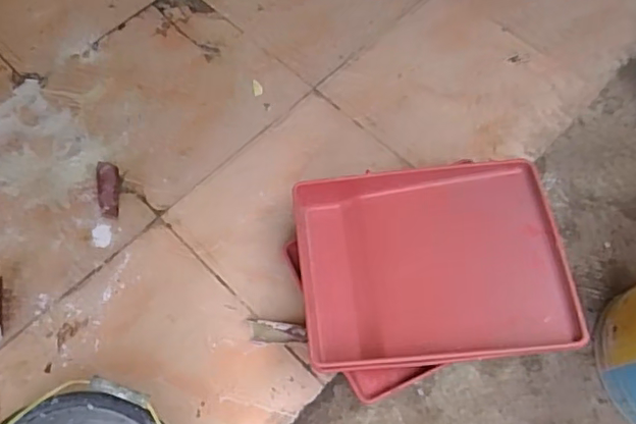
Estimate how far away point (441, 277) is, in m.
0.787
